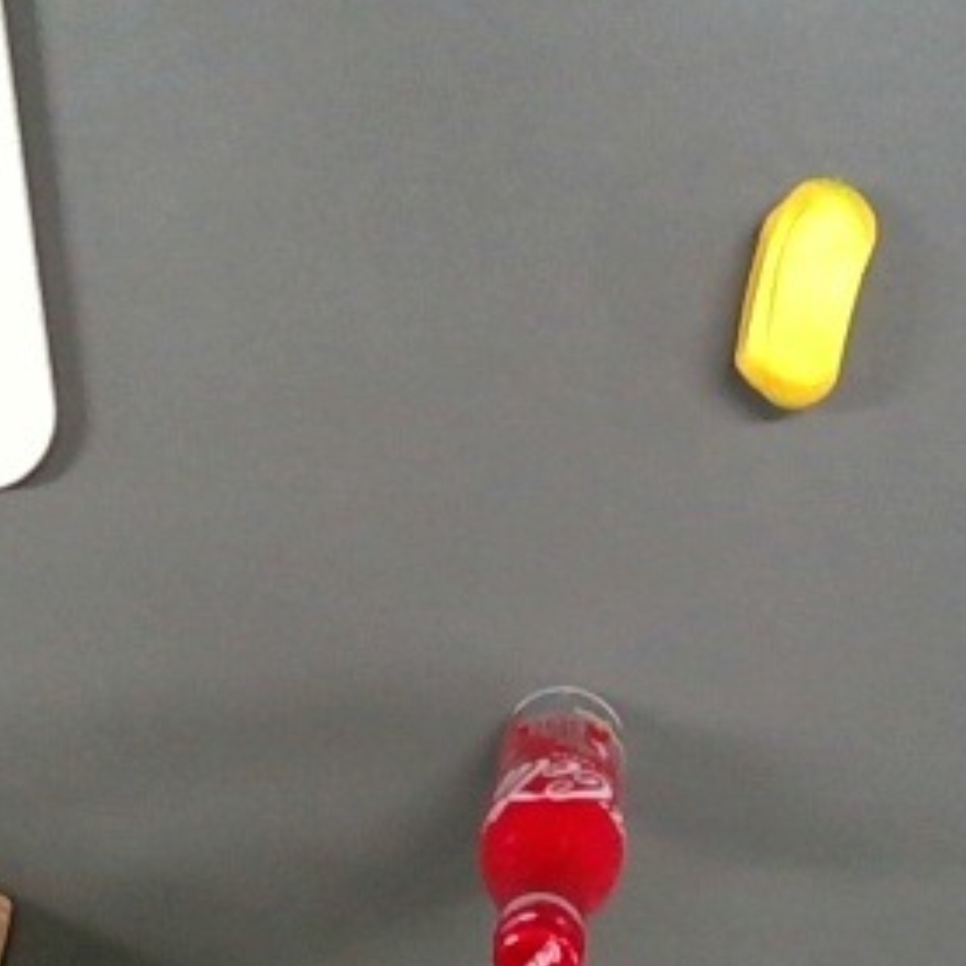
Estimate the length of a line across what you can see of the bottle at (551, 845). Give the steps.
Real span ≈ 5.1 cm
Edges: (481, 845), (624, 845)
Apparent span = 624 - 481 = 143 px
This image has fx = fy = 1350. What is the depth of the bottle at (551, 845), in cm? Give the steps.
Distance from the camera = focal length × real span / apparent span = 1350 × 5.1 / 143 = 48.1 cm
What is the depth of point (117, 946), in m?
0.62
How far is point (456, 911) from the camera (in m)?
0.61
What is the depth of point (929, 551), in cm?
55.4
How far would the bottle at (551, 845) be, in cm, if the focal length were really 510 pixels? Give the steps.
Distance from the camera = focal length × real span / apparent span = 510 × 5.1 / 143 = 18.2 cm
